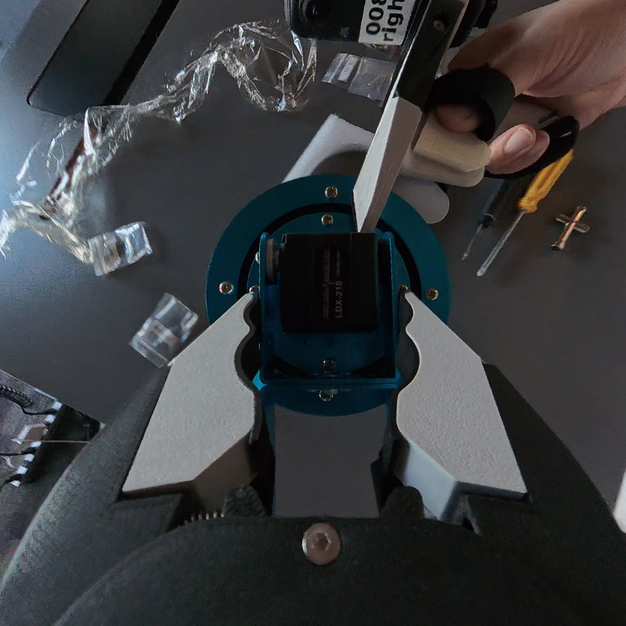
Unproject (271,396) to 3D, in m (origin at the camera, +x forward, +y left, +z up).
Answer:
(0.142, 0.017, -0.037)

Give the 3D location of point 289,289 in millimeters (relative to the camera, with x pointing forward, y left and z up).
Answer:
(131, 8, 9)

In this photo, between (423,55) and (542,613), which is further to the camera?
(423,55)

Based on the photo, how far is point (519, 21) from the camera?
0.517ft

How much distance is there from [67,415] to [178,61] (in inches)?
67.25

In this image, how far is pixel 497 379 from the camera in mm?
82

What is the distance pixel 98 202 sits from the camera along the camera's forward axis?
355 millimetres

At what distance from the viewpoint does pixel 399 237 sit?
0.526ft

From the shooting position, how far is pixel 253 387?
8.4cm

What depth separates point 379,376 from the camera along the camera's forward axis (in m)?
0.129

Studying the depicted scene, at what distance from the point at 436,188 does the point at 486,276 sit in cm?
11.9

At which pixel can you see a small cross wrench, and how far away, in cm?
(572, 225), 26.6 cm

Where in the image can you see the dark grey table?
[157, 188]

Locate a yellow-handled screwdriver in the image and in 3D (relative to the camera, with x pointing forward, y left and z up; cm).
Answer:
[527, 205], at (27.2, -19.1, 9.4)

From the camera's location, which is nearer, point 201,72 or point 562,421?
point 562,421

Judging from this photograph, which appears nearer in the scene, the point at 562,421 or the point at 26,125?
the point at 562,421

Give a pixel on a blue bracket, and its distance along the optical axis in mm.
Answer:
(268,312), 138 mm

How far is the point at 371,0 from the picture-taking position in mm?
195

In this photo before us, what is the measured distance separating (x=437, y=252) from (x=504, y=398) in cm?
9.8

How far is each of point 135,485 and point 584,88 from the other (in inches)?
10.28

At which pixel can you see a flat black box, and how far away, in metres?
(108, 32), 0.404 metres

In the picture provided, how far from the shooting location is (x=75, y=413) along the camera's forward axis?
154.3 centimetres

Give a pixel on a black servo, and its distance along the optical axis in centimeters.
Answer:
(330,283), 13.1 centimeters
